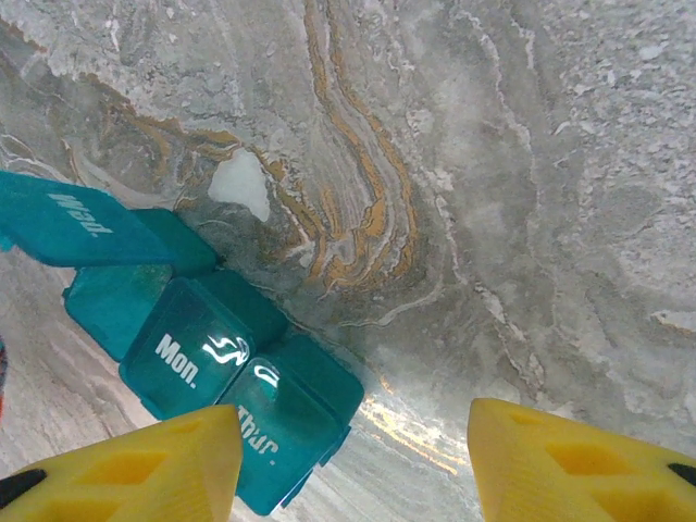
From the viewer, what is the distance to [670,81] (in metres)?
0.086

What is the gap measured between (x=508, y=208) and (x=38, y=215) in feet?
0.323

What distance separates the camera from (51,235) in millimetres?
76

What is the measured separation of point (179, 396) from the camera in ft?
0.366

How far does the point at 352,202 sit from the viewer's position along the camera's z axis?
11.3 centimetres

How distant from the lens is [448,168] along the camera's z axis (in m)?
0.103

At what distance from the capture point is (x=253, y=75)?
117 mm

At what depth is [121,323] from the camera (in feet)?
0.397

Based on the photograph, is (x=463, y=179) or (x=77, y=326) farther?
(x=77, y=326)

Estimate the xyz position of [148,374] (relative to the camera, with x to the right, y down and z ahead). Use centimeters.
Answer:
(-5.4, 3.0, 11.4)

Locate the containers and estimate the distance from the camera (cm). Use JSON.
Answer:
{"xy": [207, 359], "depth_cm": 10.7}

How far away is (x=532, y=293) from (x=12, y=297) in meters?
0.187

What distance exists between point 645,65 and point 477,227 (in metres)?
0.047

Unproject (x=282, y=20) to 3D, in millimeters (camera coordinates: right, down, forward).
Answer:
(-18, -64, 112)

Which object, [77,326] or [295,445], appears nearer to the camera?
[295,445]

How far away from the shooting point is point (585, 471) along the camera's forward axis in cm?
7.2

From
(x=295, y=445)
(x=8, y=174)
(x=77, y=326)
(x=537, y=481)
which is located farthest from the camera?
(x=77, y=326)

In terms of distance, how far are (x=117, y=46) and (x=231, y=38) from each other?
0.135 feet
